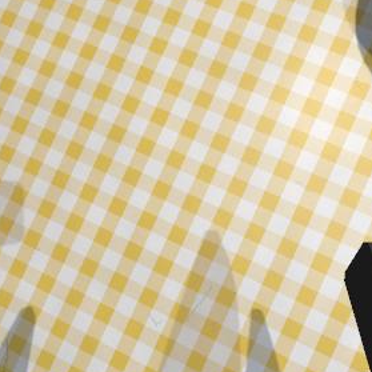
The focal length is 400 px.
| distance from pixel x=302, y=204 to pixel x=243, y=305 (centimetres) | 5 |
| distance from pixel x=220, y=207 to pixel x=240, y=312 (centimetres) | 5 |
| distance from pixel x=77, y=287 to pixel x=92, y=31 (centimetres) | 13 |
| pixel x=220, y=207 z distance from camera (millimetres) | 193 |
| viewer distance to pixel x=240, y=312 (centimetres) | 19 |
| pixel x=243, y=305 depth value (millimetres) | 186 |
